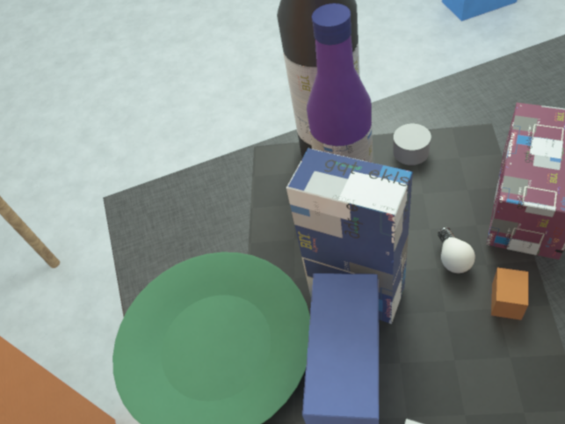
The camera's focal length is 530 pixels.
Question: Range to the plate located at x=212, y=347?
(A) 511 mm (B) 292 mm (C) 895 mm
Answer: (A) 511 mm

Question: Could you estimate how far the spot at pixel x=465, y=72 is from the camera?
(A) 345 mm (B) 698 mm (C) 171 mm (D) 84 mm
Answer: (B) 698 mm

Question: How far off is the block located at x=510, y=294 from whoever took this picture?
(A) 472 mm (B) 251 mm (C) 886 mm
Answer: (A) 472 mm

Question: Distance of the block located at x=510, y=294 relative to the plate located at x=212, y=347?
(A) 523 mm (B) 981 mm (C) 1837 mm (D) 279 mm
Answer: (D) 279 mm

